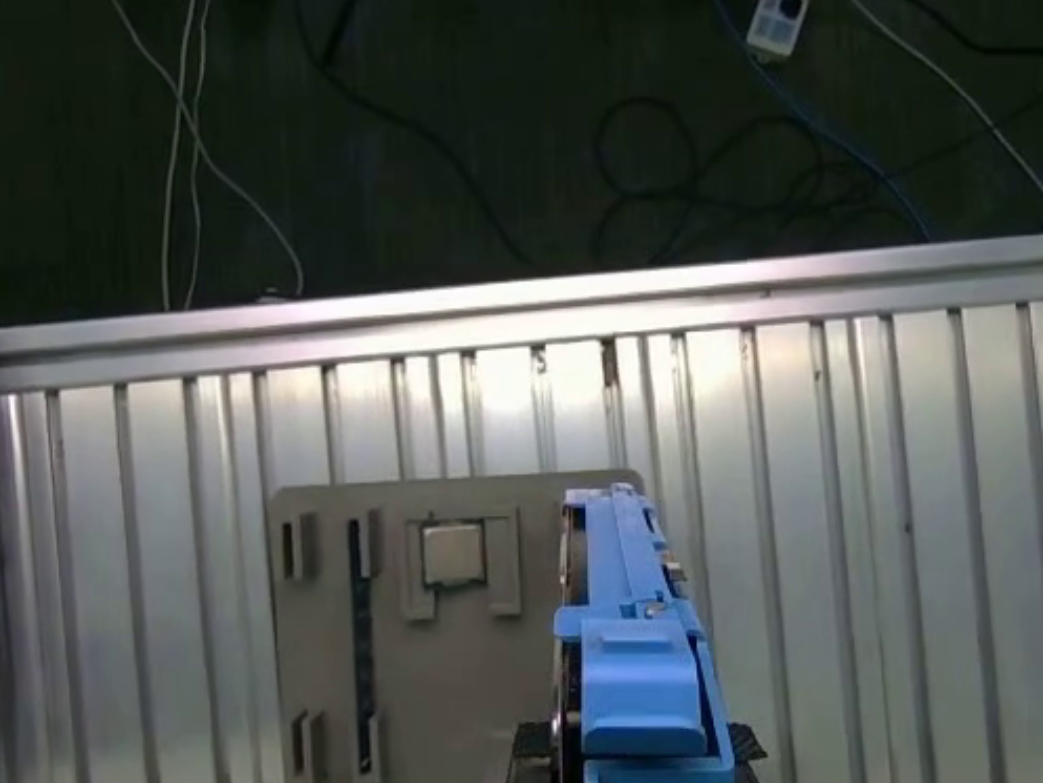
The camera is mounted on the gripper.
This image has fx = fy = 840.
Say which is nearer to the lens: the small square chip or the disk. Use a full sentence. -> Out of the small square chip and the disk, closest to the camera is the disk.
For a two-finger grasp, how wide is the small square chip? Use a full sentence. -> To grasp the small square chip, the gripper must open about 33 mm.
What depth does the camera see the grey fixture plate at? Use a full sentence. -> Measured from the camera, the grey fixture plate is 461 mm away.
